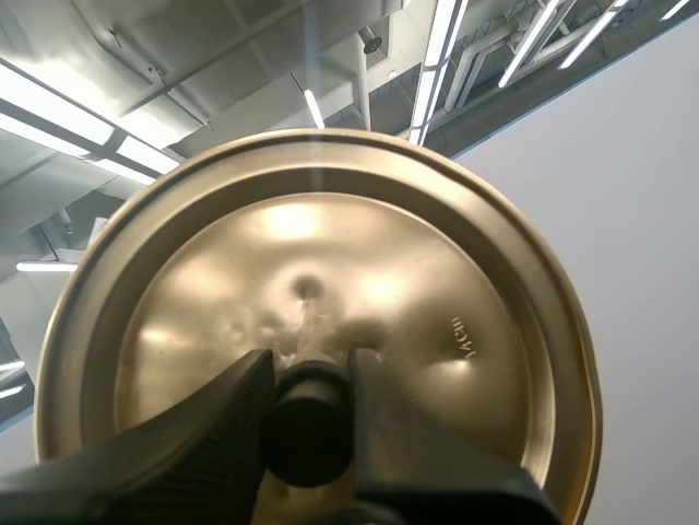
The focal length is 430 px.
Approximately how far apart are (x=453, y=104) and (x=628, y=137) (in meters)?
3.73

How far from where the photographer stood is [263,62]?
7.896 ft

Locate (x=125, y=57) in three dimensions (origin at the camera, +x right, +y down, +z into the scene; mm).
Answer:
(-1138, -1000, 2060)

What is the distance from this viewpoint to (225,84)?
245.8 centimetres

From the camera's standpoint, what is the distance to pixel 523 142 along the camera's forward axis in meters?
0.48

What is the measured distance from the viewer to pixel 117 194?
3.18 m

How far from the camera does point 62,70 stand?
6.578 ft

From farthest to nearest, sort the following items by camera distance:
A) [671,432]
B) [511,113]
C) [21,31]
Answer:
1. [511,113]
2. [21,31]
3. [671,432]

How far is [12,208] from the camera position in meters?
2.61

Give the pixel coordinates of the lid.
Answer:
[437, 317]

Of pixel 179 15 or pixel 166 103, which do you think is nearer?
pixel 179 15

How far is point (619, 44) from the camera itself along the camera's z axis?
11.525 ft

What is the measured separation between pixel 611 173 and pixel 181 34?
7.257ft

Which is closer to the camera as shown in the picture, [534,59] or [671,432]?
[671,432]

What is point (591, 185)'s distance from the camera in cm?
46.0

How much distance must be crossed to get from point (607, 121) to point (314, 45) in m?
2.32

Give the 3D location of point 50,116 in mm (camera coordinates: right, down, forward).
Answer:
(-1119, -529, 1535)

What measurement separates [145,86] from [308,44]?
0.92 metres
